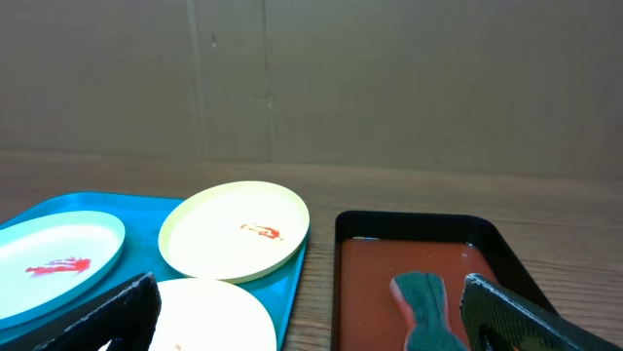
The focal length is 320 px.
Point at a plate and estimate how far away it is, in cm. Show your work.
Position in the image: (235, 230)
Edge pixels: (161, 251), (308, 214)
Span in the image = √((308 - 161)² + (251 - 214)²) = 152 px
Real span ≈ 18.2 cm
Depth = focal length · real span / span in the image = 320 · 18.2 / 152 = 38.3 cm
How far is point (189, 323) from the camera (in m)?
0.285
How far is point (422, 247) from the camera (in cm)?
39.2
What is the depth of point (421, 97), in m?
0.569
